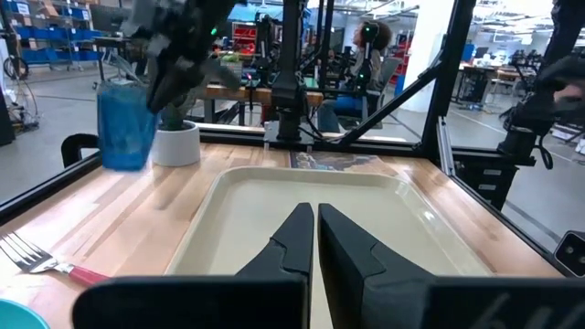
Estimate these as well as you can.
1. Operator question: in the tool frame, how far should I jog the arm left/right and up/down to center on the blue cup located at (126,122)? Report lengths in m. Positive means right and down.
-0.262, 0.031
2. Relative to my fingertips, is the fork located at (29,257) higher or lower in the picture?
lower
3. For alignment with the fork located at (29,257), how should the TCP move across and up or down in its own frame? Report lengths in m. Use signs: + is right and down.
-0.315, 0.157
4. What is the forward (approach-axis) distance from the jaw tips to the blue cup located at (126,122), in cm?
33.7
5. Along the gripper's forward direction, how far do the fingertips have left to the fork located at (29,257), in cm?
18.3
